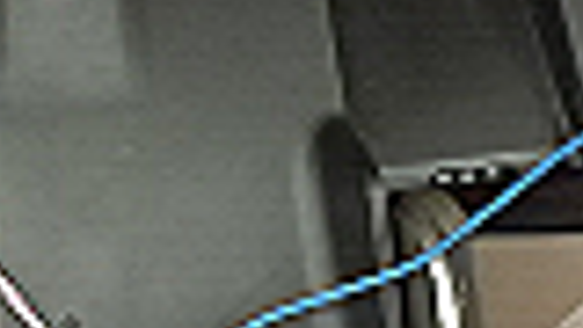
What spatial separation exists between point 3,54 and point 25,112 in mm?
38

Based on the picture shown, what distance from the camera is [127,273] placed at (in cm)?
41.1

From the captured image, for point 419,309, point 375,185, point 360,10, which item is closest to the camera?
point 419,309

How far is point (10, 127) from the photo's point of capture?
0.41 m

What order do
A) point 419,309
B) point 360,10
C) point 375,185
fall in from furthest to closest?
point 360,10
point 375,185
point 419,309

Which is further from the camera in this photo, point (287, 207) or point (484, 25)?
point (484, 25)

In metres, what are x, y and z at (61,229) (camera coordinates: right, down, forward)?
(-0.135, 0.038, 0.410)

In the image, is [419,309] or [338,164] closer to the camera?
[419,309]

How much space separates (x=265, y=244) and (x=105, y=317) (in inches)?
4.01

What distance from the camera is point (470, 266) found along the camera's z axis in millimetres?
338

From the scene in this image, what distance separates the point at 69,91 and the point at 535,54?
1.135 ft

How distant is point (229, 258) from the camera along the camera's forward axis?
1.372ft

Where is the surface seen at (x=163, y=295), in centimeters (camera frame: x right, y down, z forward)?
(-7.5, 7.8, 41.1)

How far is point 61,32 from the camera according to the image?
420 millimetres

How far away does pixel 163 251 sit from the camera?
1.363 ft

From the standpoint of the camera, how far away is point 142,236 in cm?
41.6

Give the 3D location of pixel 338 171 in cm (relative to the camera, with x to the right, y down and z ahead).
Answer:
(3.1, 0.4, 42.6)

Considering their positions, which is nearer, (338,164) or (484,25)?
(338,164)

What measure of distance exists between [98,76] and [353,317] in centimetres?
21.9

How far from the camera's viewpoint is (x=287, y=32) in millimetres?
444

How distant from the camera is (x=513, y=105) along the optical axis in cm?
49.6

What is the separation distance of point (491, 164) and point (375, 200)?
0.397 ft

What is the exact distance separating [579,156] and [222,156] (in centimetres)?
26.0
